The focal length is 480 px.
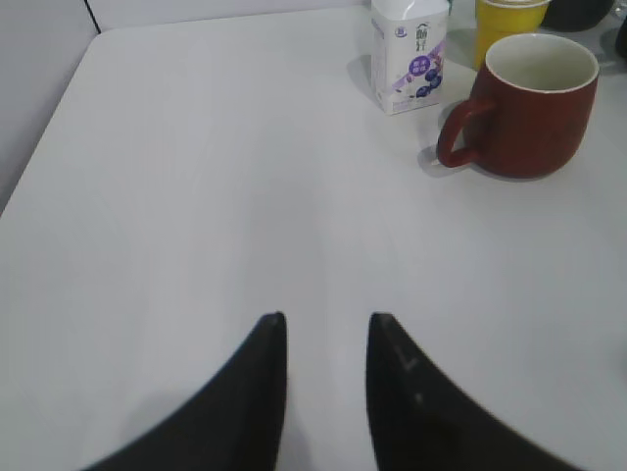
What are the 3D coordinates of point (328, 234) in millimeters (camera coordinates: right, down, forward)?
(11, 12, 369)

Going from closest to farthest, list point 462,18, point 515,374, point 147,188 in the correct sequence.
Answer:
point 515,374 → point 147,188 → point 462,18

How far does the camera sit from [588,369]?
283 mm

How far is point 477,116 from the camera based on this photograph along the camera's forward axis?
1.233ft

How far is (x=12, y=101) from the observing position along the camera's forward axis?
466mm

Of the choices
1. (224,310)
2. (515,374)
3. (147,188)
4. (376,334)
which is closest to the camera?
(376,334)

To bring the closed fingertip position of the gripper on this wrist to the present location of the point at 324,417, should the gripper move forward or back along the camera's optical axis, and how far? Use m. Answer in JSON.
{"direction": "forward", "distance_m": 0.158}

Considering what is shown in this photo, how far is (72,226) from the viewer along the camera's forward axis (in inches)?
15.66

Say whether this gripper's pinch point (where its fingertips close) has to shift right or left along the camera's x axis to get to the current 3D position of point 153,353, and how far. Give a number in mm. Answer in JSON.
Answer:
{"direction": "left", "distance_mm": 107}

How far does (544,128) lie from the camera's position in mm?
347

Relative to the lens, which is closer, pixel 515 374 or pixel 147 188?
pixel 515 374

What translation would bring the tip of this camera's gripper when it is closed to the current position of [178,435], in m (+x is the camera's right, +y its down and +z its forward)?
(-0.022, -0.005, -0.051)

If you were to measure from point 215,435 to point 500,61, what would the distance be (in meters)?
0.38

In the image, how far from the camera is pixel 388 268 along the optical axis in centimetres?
34.3

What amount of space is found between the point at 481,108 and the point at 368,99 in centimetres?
14.6

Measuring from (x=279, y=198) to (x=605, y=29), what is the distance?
411 mm

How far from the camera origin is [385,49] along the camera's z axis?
413 mm

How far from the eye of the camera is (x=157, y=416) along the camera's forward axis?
0.29 m

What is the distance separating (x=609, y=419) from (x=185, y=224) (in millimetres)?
310

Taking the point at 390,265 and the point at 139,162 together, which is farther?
the point at 139,162

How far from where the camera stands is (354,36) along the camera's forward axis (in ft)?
1.85

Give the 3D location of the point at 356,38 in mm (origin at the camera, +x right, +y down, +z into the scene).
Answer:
(49, -208, 560)

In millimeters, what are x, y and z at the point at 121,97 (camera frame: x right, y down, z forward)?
(-205, -129, 520)

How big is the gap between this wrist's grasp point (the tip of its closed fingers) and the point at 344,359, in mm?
189

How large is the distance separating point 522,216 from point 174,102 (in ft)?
1.16

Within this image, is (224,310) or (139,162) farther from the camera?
(139,162)

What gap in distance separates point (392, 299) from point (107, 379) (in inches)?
7.47
